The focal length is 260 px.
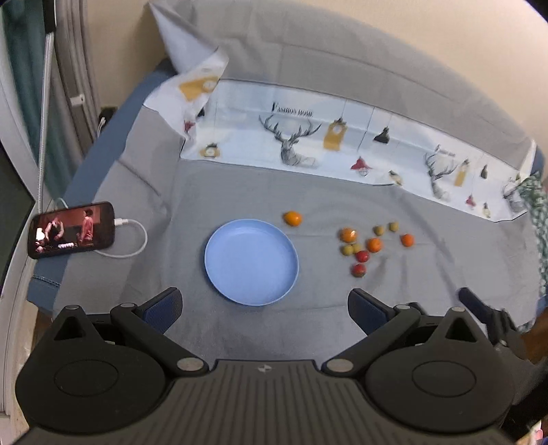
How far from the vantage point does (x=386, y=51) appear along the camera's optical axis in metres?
0.528

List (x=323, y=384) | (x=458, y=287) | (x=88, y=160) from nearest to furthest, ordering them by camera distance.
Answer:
(x=323, y=384) < (x=88, y=160) < (x=458, y=287)

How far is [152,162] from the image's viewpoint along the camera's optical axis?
42.0 centimetres

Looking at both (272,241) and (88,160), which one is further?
(272,241)

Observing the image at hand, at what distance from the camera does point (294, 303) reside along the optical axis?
1.603 feet

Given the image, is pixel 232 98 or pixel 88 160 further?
pixel 232 98

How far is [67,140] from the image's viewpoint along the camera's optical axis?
64.0 centimetres

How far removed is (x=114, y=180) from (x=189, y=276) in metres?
0.226

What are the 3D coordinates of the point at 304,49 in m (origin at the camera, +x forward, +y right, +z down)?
(0.538, 0.097, -0.468)

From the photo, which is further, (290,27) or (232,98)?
(232,98)

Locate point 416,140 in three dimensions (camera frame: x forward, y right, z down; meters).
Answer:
(0.713, 0.501, -0.296)

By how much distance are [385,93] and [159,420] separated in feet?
2.668

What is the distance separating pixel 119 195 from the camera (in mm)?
356

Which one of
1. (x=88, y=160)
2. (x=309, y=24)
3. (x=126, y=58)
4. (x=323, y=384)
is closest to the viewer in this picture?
(x=323, y=384)

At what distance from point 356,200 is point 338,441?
27.38 inches

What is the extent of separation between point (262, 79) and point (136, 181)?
17.13 inches

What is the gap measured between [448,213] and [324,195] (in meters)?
0.517

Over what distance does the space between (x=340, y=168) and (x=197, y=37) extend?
552 mm

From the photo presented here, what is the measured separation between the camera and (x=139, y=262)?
36.0 cm

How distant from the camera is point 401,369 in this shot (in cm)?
5.3

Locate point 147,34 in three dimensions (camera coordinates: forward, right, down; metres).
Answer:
(0.581, -0.393, -0.636)

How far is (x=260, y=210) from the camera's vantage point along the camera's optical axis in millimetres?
593

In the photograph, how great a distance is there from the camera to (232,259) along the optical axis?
19.81 inches
